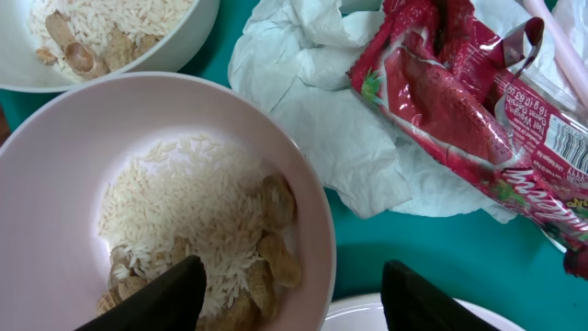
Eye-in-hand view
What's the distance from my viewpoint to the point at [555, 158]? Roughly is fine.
12 centimeters.

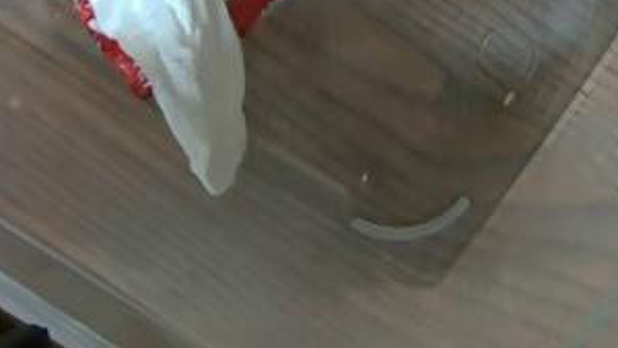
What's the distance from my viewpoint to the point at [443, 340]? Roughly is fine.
23 centimeters.

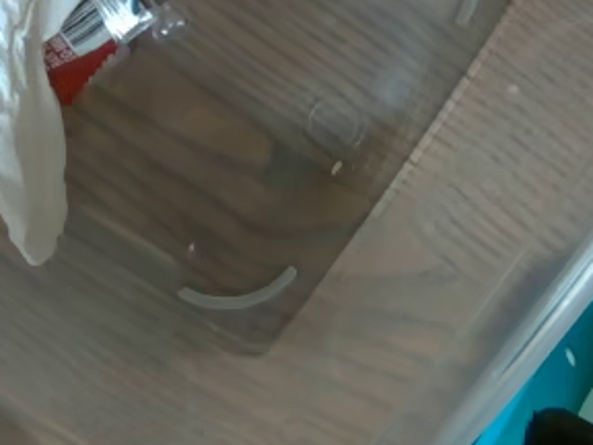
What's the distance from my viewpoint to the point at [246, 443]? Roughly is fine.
23 centimeters.

